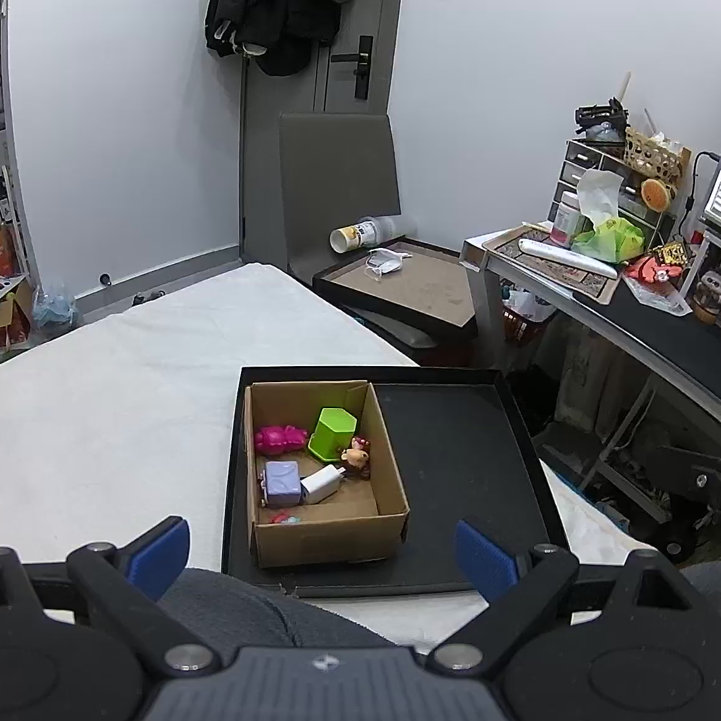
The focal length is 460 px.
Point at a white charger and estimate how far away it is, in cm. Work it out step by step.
Pixel: (321, 483)
Edge pixels: (302, 495), (344, 472)
Size in the image = √((344 - 302)² + (495 - 472)²) = 48 px
Physical size ≈ 5.7 cm
Depth = focal length · physical size / size in the image = 460 · 5.7 / 48 = 54.6 cm
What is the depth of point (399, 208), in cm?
124.7
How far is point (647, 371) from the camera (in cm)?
76.7
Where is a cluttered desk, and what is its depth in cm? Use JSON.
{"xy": [699, 351], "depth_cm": 49.2}
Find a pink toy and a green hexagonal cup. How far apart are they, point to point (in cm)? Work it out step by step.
Pink toy: at (277, 439), depth ≈ 57.3 cm
Green hexagonal cup: at (333, 433), depth ≈ 55.7 cm
Gap across the image ≈ 7.0 cm
Depth gap = 57.3 - 55.7 = 1.6 cm
Distance = √(gap across the image² + depth gap²) = √(7.0² + 1.6²) = 7.2 cm
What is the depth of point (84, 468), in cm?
56.7
